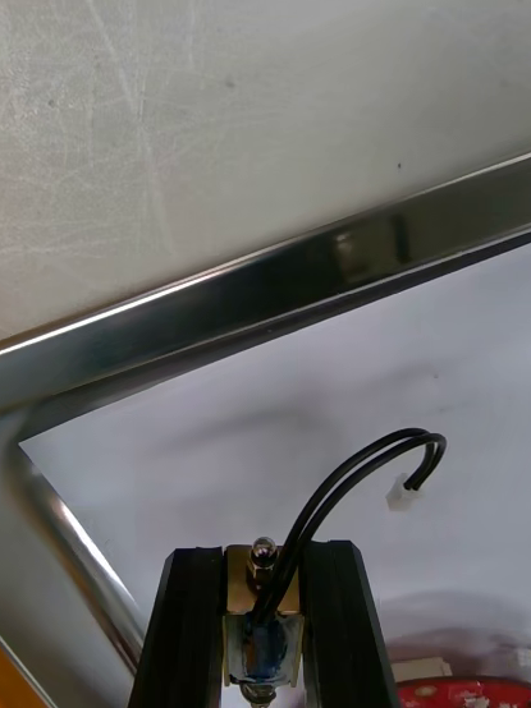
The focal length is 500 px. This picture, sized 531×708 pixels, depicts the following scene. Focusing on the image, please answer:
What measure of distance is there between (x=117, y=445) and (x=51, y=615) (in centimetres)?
4.6

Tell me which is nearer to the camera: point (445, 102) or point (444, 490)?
point (445, 102)

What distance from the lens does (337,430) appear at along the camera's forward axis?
13.0 cm

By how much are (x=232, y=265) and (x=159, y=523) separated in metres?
0.09

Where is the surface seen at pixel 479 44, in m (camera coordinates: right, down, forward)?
(0.043, -0.062, 0.097)

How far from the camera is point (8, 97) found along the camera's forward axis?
0.10m

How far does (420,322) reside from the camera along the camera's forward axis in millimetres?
119

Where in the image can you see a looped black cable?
(355, 477)

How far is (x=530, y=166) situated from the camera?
7.8cm

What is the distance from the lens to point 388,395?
12.6 cm

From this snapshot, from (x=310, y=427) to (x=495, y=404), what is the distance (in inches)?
1.87

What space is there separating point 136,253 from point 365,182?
0.05m

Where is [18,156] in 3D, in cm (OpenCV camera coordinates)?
(-5.3, -4.2, 10.4)

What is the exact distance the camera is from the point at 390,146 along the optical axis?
10.4 cm

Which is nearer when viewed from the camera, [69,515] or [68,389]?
[68,389]

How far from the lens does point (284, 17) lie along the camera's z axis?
0.09 m

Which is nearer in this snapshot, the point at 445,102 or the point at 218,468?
the point at 445,102

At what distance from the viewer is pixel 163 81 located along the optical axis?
9.8cm
